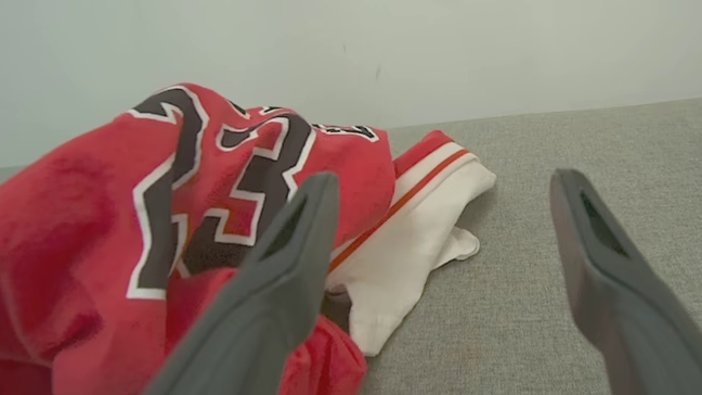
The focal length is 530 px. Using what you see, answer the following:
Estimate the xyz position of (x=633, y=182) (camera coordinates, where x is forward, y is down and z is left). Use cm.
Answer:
(30.5, -0.9, -17.6)

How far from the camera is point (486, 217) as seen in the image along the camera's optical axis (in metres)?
0.311

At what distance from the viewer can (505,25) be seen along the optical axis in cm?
56.5

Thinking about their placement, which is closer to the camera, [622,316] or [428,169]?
[622,316]

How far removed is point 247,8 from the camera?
640 millimetres

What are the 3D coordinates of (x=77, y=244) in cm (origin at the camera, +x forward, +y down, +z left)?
(16.9, 1.3, 7.7)

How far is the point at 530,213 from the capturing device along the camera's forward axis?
30.5 centimetres

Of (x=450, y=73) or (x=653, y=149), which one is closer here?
(x=653, y=149)

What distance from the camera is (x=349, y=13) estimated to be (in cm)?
60.8

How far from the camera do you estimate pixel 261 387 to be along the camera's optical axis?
77 millimetres

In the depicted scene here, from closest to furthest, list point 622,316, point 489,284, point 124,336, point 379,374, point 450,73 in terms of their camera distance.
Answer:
point 622,316
point 124,336
point 379,374
point 489,284
point 450,73

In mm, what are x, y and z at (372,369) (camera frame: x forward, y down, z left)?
(240, 76, -10)

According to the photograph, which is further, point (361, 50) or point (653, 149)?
point (361, 50)

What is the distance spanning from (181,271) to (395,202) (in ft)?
0.361

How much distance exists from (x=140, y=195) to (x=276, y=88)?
529 millimetres

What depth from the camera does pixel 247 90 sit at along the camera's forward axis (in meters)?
0.692

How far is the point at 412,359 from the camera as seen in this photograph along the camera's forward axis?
0.238m

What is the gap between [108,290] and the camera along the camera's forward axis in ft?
0.540

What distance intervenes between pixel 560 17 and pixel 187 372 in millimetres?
575

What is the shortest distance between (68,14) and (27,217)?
64.4cm

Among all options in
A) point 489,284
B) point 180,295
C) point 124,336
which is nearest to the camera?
point 124,336

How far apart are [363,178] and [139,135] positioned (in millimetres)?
84

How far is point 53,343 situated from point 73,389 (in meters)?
0.014
